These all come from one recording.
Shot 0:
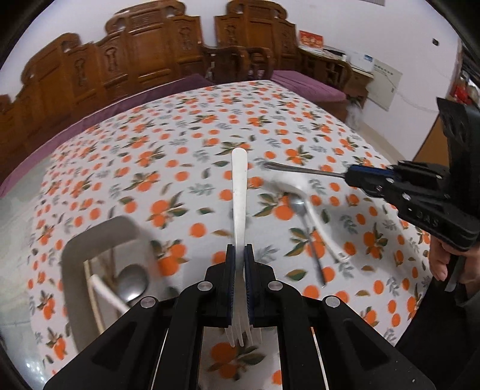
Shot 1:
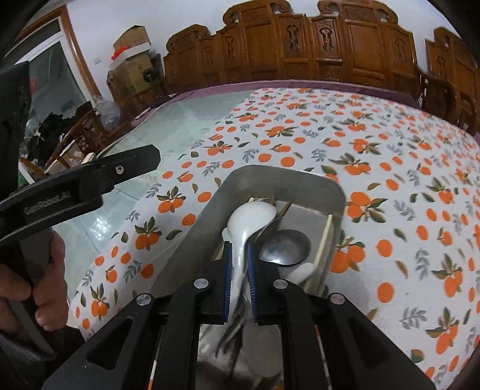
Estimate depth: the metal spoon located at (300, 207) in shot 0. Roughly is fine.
The camera is 26 centimeters from the metal spoon located at (300, 207) in shot 0.
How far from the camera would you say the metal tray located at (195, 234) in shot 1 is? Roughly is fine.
It's about 17 centimeters away.
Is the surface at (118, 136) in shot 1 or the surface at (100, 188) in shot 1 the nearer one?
The surface at (100, 188) in shot 1, it seems.
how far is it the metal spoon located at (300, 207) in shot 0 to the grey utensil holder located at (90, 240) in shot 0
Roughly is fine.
Just about 29 centimeters.
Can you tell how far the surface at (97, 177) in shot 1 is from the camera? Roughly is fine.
Depth: 6 centimeters.
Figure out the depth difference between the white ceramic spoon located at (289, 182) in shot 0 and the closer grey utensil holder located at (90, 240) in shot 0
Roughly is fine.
About 8 centimeters further away.
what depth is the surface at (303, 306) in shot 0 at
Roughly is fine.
It's 6 centimeters away.
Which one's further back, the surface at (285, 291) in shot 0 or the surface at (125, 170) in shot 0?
the surface at (125, 170) in shot 0
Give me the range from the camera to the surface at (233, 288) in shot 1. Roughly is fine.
12 centimeters from the camera.
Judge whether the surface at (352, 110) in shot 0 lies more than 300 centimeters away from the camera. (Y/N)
N
